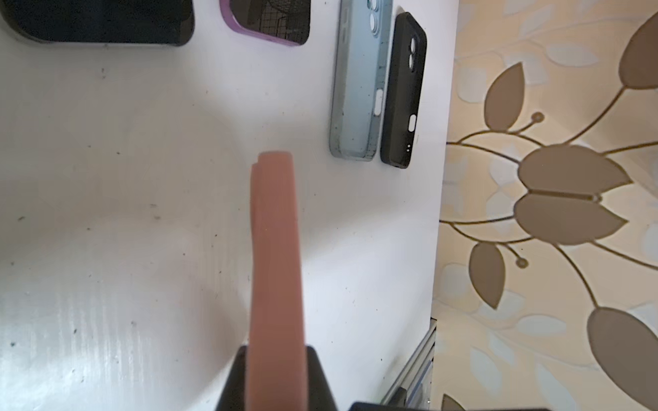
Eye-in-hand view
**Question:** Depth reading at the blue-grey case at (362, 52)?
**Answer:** 28.6 centimeters

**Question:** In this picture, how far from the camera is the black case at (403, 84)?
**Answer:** 38.6 centimeters

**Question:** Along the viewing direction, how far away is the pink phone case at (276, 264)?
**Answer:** 7.3 centimeters

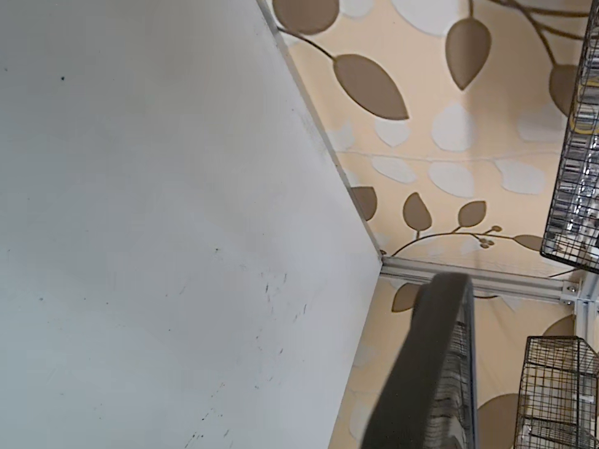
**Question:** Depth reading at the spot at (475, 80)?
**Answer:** 45.9 centimeters

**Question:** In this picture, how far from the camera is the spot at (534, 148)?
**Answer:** 49.4 centimeters

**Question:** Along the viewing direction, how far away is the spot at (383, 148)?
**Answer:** 61.8 centimeters

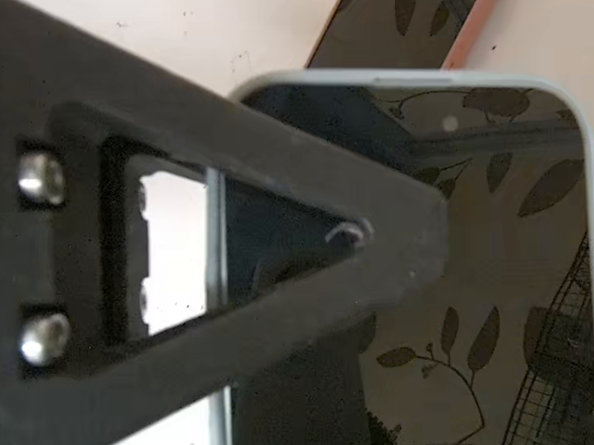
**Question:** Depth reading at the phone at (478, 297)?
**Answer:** 10.3 centimeters

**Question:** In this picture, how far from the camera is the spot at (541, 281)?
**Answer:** 10.2 centimeters

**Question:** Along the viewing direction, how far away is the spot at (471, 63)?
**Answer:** 24.1 centimeters

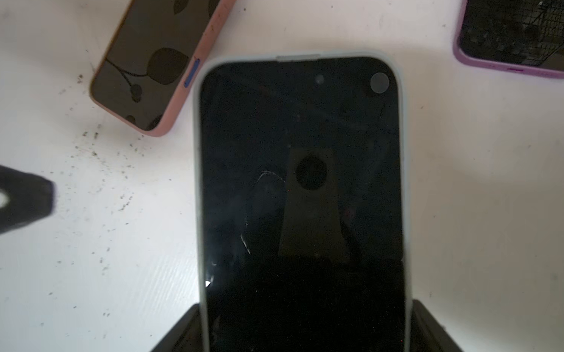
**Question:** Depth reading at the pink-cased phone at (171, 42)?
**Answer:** 19.4 centimeters

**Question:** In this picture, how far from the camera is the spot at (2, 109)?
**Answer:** 24.3 centimeters

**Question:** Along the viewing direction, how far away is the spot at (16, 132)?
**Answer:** 23.6 centimeters

